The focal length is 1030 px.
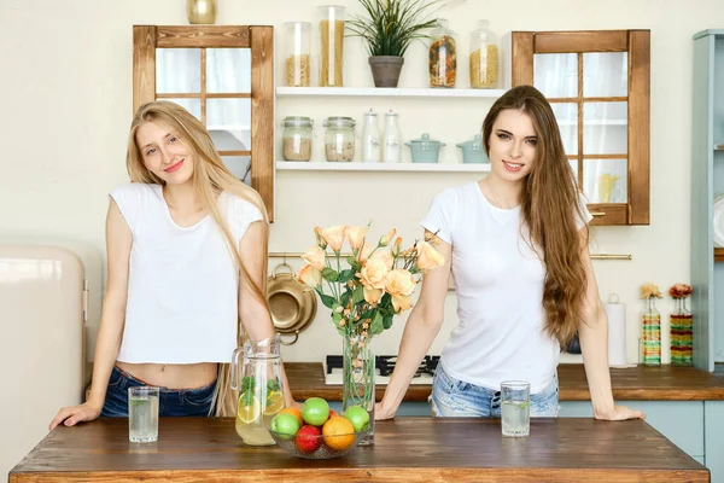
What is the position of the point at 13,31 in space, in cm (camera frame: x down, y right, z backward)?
(-81, -134, -396)

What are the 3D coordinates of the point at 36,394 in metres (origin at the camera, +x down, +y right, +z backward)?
(0.51, -1.09, -3.46)

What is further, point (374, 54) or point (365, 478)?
point (374, 54)

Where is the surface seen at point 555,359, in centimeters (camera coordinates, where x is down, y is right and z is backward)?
(31, 50, -267)

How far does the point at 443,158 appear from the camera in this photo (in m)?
4.06

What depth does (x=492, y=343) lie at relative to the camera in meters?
2.62

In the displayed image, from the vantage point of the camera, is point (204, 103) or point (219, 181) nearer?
point (219, 181)

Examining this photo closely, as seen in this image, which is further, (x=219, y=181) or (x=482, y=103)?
(x=482, y=103)

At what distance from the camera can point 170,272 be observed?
266 cm

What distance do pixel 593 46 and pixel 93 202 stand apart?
2.00 m

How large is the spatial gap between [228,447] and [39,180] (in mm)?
2155

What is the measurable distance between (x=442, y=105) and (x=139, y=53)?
1.18 meters

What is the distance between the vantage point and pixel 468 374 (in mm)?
2652

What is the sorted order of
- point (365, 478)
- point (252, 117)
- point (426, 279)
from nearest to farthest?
point (365, 478)
point (426, 279)
point (252, 117)

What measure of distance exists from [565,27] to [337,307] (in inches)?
90.1

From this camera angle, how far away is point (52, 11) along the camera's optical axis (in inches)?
156

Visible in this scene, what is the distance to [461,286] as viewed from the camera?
105 inches

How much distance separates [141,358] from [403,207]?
1.68 m

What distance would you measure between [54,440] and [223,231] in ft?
2.22

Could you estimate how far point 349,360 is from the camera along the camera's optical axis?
2219mm

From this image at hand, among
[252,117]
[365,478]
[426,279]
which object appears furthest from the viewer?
[252,117]

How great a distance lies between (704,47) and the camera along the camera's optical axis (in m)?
3.92

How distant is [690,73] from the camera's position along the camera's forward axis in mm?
4066
